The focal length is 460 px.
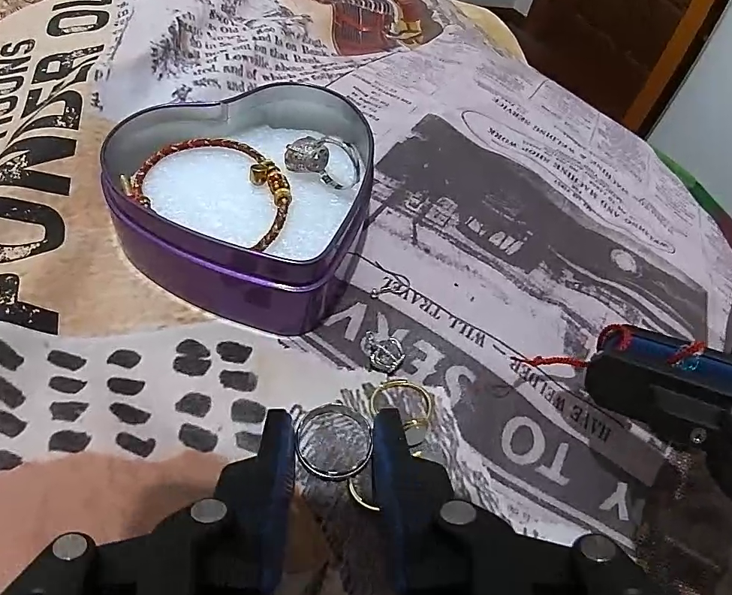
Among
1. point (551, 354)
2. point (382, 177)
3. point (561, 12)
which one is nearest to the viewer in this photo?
point (551, 354)

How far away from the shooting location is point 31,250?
0.131 meters

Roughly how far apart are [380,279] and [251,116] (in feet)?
0.280

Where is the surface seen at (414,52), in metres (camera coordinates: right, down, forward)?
(0.035, -0.166, 0.282)

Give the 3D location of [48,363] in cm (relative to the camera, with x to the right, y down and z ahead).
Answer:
(-9.4, 1.9, 11.3)

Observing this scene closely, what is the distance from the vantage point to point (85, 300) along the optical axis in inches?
5.22

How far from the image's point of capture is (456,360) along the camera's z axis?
0.147 metres

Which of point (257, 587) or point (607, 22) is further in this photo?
point (607, 22)

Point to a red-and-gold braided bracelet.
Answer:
(193,163)

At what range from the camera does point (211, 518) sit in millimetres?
73

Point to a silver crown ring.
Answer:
[384, 351]

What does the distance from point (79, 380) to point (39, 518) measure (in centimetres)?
4.7

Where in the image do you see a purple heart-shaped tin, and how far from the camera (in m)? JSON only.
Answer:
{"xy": [253, 294], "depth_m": 0.134}

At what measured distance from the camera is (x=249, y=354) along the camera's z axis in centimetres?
13.9

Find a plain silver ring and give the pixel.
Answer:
(335,445)

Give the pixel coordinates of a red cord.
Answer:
(549, 360)

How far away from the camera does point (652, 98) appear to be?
0.941 metres

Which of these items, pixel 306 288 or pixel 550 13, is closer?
pixel 306 288

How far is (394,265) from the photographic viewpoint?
168 mm

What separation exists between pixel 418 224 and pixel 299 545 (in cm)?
12.7

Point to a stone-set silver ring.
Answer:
(313,159)

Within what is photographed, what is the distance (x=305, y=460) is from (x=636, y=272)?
6.39 inches

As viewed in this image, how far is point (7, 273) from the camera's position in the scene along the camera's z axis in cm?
12.0
